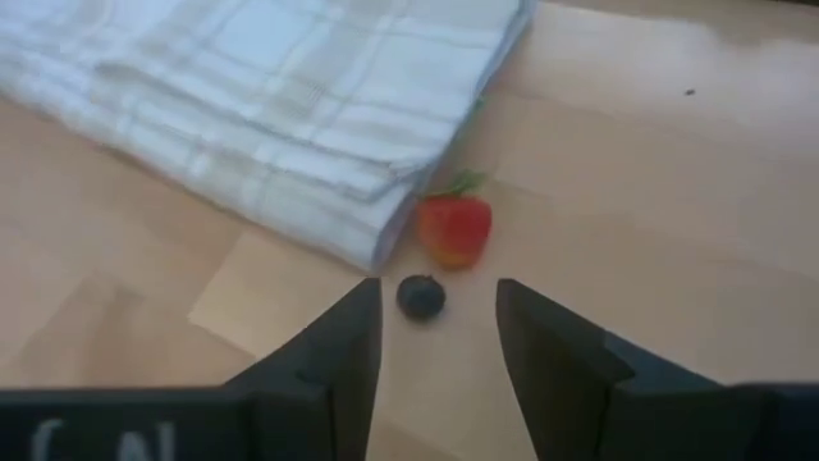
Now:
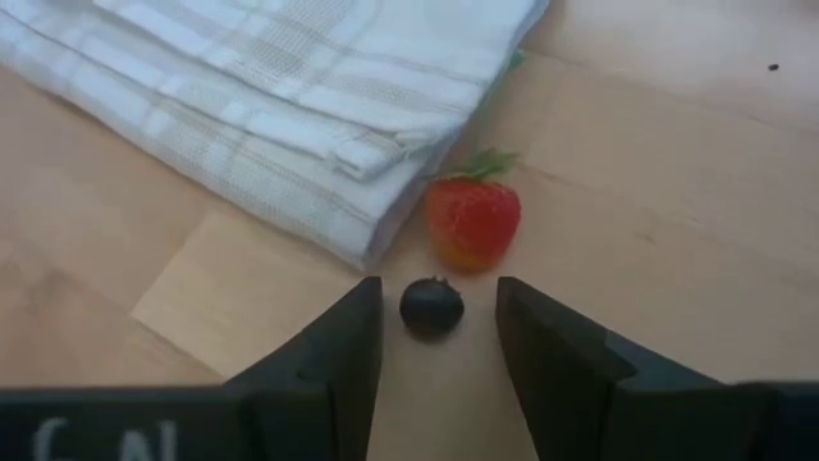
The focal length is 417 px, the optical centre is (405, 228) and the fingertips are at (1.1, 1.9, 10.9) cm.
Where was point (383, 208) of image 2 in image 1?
[383, 222]
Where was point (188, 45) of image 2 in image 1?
[222, 103]
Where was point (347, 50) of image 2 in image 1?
[347, 100]
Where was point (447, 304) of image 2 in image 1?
[434, 294]
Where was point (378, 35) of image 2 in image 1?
[371, 86]
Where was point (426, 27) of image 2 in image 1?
[408, 79]
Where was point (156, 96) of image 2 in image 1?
[198, 145]
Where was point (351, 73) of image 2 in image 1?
[352, 118]
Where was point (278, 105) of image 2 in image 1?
[296, 147]
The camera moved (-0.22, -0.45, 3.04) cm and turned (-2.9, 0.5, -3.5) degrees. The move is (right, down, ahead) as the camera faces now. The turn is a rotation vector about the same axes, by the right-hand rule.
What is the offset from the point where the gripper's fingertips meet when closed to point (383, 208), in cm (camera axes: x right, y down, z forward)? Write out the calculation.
Same point in image 1: (383, 222)
Lens distortion: small, but the point shifts too little to triangulate reliably
Depth ≈ 10.7 cm
Right of the camera = (x − centre x) × depth ÷ focal length = (383 − 405) × 10.7 ÷ 417 = -0.6 cm
Down from the camera = (y − centre y) × depth ÷ focal length = (208 − 228) × 10.7 ÷ 417 = -0.5 cm
Offset = (right, down, depth) − fingertips = (-0.6, -0.5, 10.7) − (1.1, 1.9, 10.9) = (-1.7, -2.4, -0.2) cm
Between the fingers? no
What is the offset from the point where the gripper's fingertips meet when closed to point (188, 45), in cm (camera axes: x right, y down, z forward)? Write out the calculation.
Same point in image 1: (222, 103)
Lens distortion: small
Corrected for the turn = (222, 103) rotated by (2.9, -0.5, 3.5) degrees = (223, 68)
Parallax in x = 223 − 188 = 35 px
Pixels from centre = 223 − 405 = -182 px
Depth = (focal length × move right − pixels from centre × move ahead) ÷ parallax = (417 × (-0.22) − (-182) × 3.04) ÷ 35 = (-91.74 − (-553.28)) ÷ 35 = 461.54 ÷ 35 = 13.2 cm
Right of the camera = (x − centre x) × depth ÷ focal length = (188 − 405) × 13.2 ÷ 417 = -6.9 cm
Down from the camera = (y − centre y) × depth ÷ focal length = (45 − 228) × 13.2 ÷ 417 = -5.8 cm
Offset = (right, down, depth) − fingertips = (-6.9, -5.8, 13.2) − (1.1, 1.9, 10.9) = (-8.0, -7.7, 2.3) cm
Between the fingers? no
